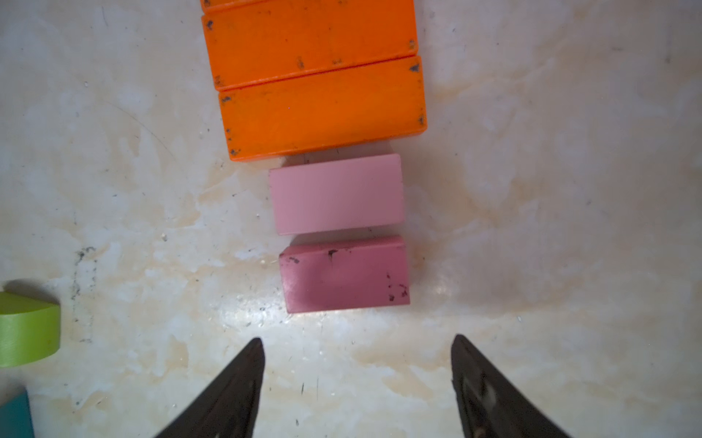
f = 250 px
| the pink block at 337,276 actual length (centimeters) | 6.0 |
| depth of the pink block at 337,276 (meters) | 0.117 |
